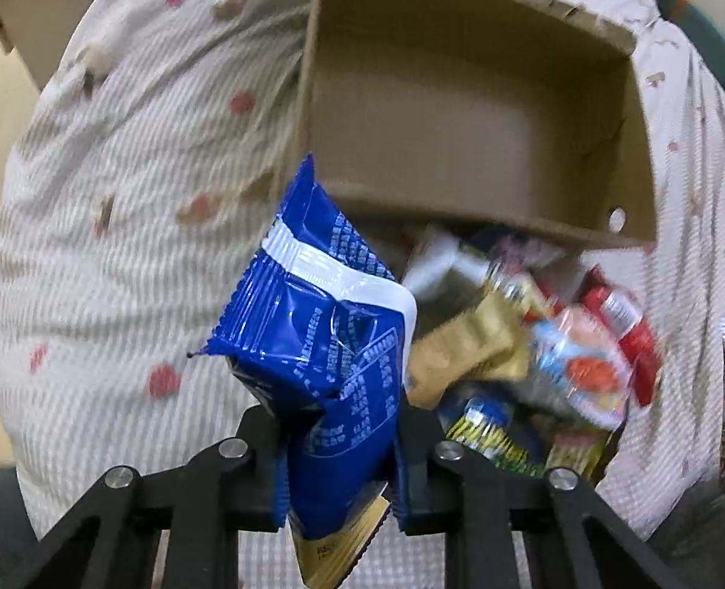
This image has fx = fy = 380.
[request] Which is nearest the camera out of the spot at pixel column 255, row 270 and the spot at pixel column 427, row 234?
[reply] spot at pixel column 255, row 270
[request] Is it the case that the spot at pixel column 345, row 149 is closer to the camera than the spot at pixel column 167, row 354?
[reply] No
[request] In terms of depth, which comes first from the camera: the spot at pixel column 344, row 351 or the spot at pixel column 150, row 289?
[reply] spot at pixel column 344, row 351
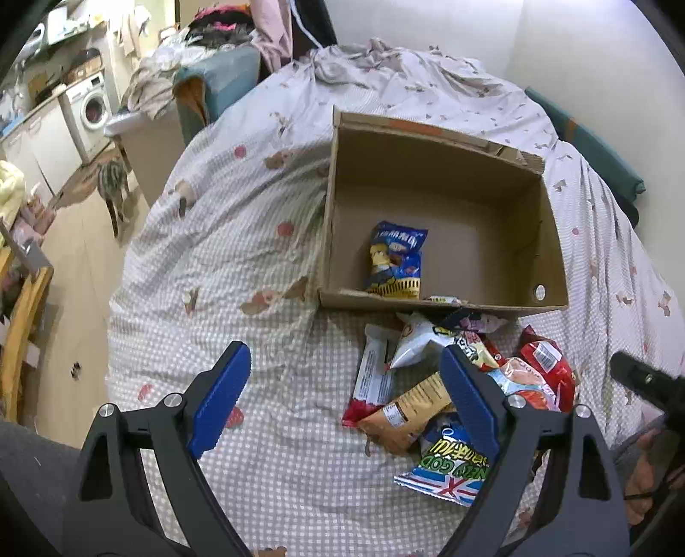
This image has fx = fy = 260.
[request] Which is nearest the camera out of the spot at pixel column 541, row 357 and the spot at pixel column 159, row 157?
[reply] spot at pixel column 541, row 357
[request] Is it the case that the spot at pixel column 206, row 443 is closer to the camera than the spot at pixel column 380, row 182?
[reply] Yes
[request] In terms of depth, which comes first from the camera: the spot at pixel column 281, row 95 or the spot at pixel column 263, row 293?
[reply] spot at pixel column 263, row 293
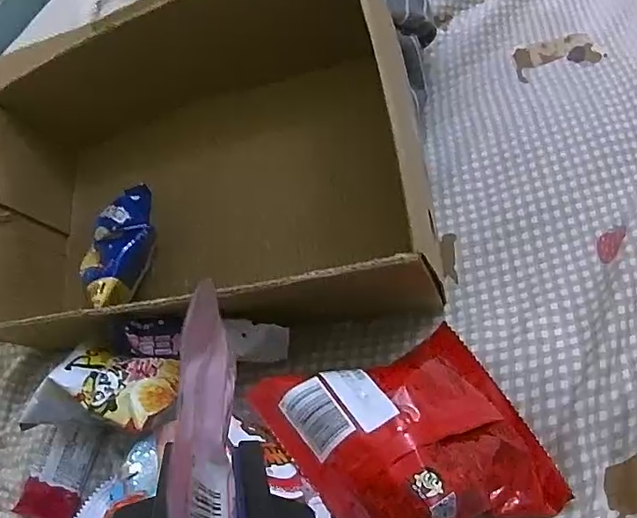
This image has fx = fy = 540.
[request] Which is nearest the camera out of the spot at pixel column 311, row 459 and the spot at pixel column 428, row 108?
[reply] spot at pixel column 311, row 459
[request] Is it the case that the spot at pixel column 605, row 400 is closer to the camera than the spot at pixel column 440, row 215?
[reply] Yes
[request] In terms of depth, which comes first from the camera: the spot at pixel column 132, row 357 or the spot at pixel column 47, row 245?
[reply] spot at pixel column 132, row 357
